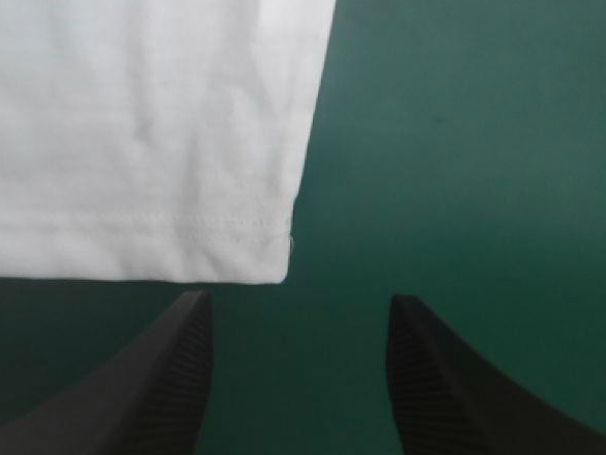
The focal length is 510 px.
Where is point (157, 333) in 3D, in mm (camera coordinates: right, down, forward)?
(-27, 20, 97)

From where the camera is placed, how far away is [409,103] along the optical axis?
177mm

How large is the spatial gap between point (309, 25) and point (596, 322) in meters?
0.17

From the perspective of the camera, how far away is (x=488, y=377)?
3.39 inches

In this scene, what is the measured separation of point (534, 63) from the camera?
183 millimetres

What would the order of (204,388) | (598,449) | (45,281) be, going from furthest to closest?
(45,281)
(204,388)
(598,449)

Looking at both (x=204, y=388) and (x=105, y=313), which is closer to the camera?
(x=204, y=388)

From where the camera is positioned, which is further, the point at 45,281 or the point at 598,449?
the point at 45,281

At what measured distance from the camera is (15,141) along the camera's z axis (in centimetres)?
15.1

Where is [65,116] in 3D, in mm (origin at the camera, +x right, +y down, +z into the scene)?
(-71, -33, 153)

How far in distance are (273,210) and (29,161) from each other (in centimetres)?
7.7

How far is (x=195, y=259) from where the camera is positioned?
6.87 inches

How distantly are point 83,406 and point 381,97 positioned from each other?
0.14 metres

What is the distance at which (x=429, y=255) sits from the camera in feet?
0.65

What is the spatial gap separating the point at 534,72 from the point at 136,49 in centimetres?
13.7

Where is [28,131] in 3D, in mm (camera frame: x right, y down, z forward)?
(-82, -29, 151)

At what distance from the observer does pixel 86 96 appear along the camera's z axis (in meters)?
0.15

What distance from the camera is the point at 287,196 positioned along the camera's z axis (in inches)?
6.86

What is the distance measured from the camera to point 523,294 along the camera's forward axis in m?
0.21

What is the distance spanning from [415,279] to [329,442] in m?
0.08

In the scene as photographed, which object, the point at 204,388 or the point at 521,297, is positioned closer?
the point at 204,388

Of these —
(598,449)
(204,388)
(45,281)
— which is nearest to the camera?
(598,449)

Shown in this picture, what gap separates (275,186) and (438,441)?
0.336 ft
